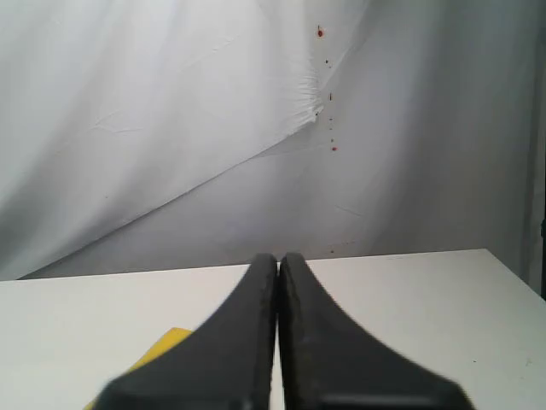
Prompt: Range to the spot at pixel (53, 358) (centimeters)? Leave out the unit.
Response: 50.3

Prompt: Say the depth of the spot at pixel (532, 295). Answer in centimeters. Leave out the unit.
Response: 54.0

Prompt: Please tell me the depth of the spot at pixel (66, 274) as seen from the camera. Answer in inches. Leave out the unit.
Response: 36.2

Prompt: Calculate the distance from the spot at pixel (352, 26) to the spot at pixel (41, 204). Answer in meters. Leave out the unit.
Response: 0.681

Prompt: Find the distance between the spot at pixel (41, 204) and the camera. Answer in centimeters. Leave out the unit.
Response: 83.1

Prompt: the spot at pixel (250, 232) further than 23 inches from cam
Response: Yes

